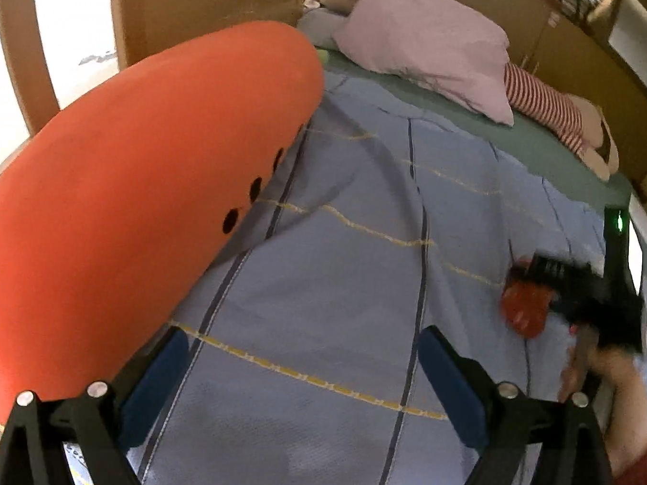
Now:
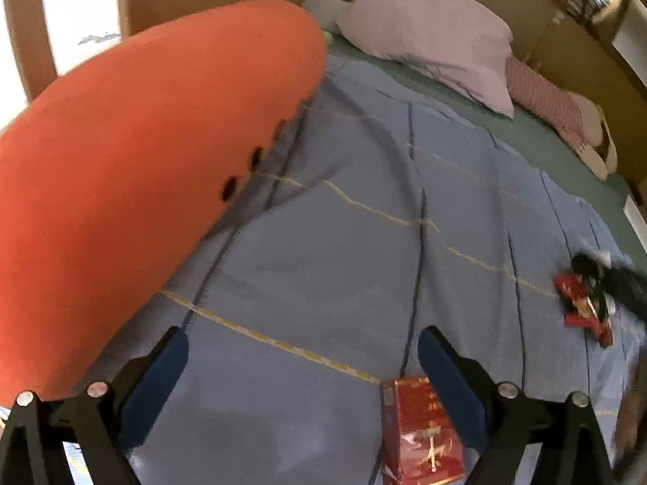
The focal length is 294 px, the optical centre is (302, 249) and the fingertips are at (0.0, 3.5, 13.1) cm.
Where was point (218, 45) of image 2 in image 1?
[216, 75]
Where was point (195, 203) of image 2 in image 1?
[198, 237]
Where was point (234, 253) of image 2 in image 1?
[238, 282]
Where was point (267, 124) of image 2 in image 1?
[267, 152]
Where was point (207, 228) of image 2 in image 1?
[210, 260]
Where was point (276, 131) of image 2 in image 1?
[275, 160]
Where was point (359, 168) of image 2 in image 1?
[360, 190]
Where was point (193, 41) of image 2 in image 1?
[191, 72]
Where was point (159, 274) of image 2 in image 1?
[164, 305]
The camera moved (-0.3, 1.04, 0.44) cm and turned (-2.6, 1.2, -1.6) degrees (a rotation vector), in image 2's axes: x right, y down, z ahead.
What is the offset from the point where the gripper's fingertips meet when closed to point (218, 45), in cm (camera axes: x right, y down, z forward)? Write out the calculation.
Match in image 1: (216, 75)
Lens distortion: too large to triangulate
Depth ~ 15.5 cm
Right of the camera ~ -5.6 cm
Down from the camera ~ -13.6 cm
Offset = (right, down, depth) - fingertips = (-5.6, -13.6, 15.5) - (0.0, 3.5, 13.1) = (-5.6, -17.1, 2.4) cm
Between the fingers? no
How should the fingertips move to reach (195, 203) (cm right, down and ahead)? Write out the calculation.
Match in image 1: (198, 237)
Lens distortion: too large to triangulate
Depth ~ 16.5 cm
Right of the camera ~ -6.4 cm
Down from the camera ~ -2.8 cm
Offset = (right, down, depth) - fingertips = (-6.4, -2.8, 16.5) - (0.0, 3.5, 13.1) = (-6.4, -6.3, 3.4) cm
Between the fingers? no
